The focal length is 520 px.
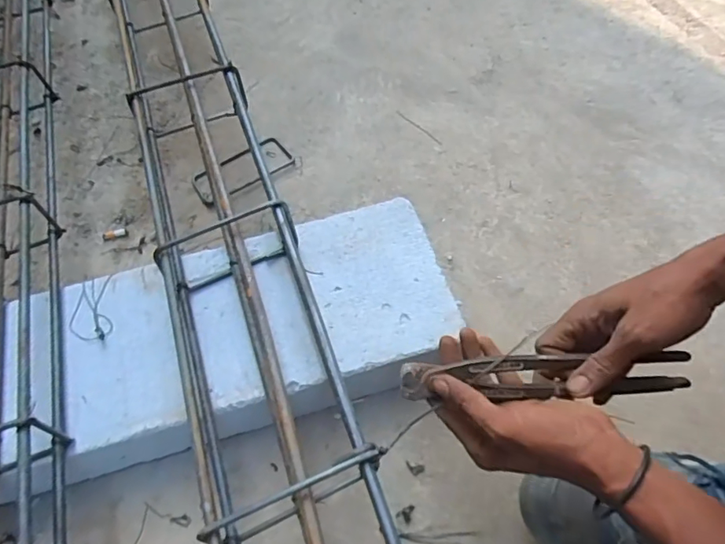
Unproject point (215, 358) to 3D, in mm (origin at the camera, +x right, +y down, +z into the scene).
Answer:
(-147, 86, 513)

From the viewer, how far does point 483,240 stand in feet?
2.16

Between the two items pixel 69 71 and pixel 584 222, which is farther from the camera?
pixel 69 71

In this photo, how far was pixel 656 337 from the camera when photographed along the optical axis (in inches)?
14.22

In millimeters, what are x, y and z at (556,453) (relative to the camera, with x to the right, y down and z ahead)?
(127, 118, 337)

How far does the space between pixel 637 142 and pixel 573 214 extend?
6.37 inches

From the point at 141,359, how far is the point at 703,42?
946mm

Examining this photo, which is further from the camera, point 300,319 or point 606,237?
point 606,237

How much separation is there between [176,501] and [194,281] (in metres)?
0.22

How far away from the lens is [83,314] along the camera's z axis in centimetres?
54.8

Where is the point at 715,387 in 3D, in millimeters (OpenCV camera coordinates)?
(370, 121, 540)

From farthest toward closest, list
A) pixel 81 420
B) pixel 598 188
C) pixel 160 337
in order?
pixel 598 188 > pixel 160 337 > pixel 81 420

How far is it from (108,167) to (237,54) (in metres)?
0.29

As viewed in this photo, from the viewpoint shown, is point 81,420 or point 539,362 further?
point 81,420

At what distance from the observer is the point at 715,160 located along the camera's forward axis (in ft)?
2.30

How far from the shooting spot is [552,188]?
27.37 inches

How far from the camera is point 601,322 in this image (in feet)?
1.28

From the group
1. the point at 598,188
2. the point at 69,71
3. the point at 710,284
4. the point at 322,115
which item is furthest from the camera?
the point at 69,71

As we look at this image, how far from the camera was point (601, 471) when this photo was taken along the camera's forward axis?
1.071 feet

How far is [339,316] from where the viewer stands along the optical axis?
20.97 inches

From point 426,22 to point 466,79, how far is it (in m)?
0.16

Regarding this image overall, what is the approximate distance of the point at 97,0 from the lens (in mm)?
979

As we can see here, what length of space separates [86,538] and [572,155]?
736mm
